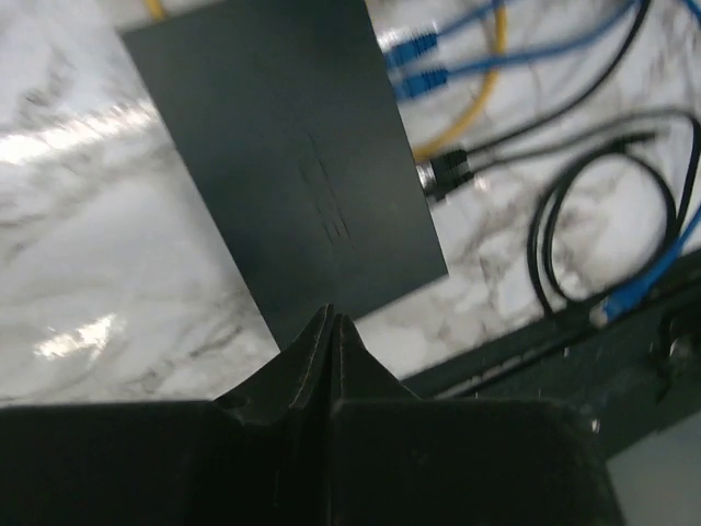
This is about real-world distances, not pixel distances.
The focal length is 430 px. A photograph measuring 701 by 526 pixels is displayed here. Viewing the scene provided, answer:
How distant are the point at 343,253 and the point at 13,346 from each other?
0.527 feet

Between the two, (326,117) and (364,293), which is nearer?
(326,117)

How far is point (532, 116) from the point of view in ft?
0.86

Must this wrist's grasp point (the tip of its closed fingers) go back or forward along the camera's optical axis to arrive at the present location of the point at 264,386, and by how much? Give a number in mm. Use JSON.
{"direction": "back", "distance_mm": 65}

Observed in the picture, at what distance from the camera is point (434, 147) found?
24.6 centimetres

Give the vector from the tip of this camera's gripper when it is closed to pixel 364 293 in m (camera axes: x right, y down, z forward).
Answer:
(0.012, -0.006, 0.071)

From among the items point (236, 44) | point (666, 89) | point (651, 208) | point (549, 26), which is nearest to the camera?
point (236, 44)

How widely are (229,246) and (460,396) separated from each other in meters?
0.19

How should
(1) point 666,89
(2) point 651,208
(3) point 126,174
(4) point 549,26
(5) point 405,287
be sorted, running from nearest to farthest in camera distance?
(3) point 126,174
(5) point 405,287
(4) point 549,26
(1) point 666,89
(2) point 651,208

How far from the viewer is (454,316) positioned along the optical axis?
0.914 ft

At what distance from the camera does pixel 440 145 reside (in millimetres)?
247

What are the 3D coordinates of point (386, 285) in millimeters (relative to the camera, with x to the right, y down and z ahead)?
(17, 9, 223)

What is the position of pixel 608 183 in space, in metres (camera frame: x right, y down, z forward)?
(0.178, -0.059, 0.297)

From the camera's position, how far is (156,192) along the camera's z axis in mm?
203

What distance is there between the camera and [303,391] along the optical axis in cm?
8.1

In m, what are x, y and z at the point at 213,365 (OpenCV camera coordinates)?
(-0.076, 0.053, 0.232)

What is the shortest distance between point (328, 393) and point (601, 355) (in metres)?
0.32

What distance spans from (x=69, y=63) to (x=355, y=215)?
0.14 meters

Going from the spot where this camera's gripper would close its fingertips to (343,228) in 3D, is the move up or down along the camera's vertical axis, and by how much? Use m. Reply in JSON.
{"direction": "up", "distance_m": 0.038}

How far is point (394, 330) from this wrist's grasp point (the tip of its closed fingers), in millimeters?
123

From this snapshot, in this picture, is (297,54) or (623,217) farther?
(623,217)

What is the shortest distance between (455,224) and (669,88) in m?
0.19

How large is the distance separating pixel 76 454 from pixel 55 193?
20.0cm

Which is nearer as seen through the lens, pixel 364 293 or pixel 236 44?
pixel 236 44

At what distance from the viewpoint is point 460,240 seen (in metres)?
0.27

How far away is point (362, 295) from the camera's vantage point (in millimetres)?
220

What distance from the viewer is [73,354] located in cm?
20.8
